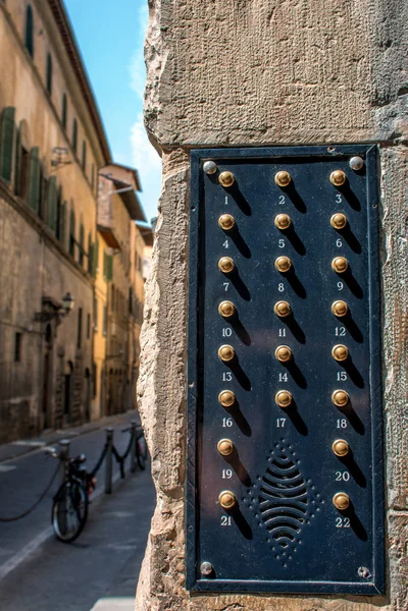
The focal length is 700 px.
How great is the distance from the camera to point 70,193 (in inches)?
1042

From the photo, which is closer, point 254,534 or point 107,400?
point 254,534

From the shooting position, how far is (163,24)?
2088mm

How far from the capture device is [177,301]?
2.02 meters

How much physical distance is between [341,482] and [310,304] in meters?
0.50

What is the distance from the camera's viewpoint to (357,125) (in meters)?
2.04

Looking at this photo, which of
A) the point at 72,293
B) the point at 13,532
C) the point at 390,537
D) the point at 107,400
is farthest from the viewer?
the point at 107,400

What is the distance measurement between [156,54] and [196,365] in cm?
93

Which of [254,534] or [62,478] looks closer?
[254,534]

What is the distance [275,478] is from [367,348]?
441mm

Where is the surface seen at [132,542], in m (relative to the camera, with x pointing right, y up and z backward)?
(-0.72, -2.36, -7.00)

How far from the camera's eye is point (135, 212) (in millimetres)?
47031

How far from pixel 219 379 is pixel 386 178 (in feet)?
2.47

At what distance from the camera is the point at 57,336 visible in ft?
78.5

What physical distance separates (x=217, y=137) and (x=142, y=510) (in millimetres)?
7353

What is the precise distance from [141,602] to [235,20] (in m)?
1.71

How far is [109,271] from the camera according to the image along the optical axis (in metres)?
38.9

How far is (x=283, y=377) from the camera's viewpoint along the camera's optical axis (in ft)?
6.46

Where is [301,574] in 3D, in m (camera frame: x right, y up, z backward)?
(0.26, -0.73, -1.90)

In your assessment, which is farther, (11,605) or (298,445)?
(11,605)

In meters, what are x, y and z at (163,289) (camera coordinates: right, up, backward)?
(-0.12, 0.05, -2.03)

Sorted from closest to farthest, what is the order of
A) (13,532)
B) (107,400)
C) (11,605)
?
(11,605)
(13,532)
(107,400)

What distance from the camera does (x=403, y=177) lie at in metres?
2.03
